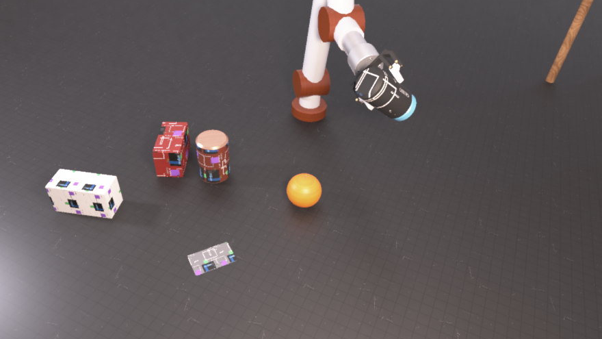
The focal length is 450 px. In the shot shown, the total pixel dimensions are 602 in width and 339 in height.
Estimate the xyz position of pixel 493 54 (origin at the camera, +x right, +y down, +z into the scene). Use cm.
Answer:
(73.3, -43.8, 171.5)

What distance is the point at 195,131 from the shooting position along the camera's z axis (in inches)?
48.46

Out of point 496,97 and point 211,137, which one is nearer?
point 211,137

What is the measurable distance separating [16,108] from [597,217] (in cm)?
154.4

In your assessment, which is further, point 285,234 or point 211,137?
point 211,137

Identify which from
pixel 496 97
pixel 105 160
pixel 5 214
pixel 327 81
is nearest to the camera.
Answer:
pixel 5 214

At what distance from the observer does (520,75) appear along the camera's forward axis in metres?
1.596

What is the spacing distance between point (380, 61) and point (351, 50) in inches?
2.58

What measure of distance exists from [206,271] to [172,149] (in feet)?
1.037

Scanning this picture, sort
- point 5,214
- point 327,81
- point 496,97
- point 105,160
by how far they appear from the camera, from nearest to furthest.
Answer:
1. point 5,214
2. point 105,160
3. point 327,81
4. point 496,97

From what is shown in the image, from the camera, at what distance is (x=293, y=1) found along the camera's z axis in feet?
6.586

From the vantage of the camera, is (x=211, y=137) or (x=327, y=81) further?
(x=327, y=81)

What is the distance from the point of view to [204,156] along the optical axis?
1023 millimetres

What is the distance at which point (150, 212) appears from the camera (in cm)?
99.6

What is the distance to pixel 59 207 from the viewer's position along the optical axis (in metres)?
0.972

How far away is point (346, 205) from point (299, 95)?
0.369 meters

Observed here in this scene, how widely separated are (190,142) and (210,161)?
19.4cm

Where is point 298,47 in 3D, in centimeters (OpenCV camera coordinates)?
(-0.9, -44.9, 165.9)

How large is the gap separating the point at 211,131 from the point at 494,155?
2.505ft

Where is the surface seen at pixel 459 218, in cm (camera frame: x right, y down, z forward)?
(36.6, 11.2, 104.1)

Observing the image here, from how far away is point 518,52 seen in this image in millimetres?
1742

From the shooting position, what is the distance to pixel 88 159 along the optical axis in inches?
44.04

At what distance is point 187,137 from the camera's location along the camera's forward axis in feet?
3.738
